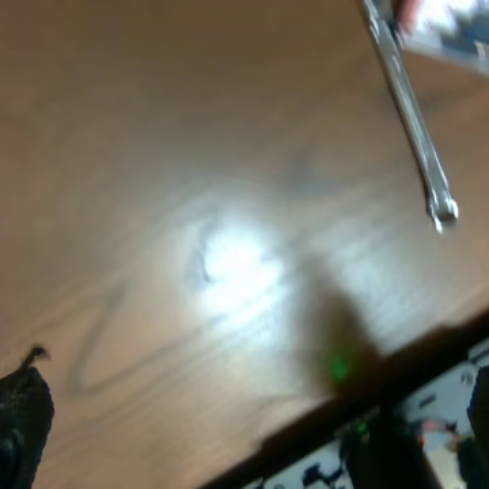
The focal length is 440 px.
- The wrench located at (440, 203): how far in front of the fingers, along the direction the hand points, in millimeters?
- Moving straight along its axis, the tool tip reaches the level of the wrench located at (440, 203) after 217 mm.
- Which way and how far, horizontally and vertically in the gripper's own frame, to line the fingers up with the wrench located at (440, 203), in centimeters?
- To center the wrench located at (440, 203) on the tool axis, the gripper moves 12.6 cm right and 3.0 cm down.
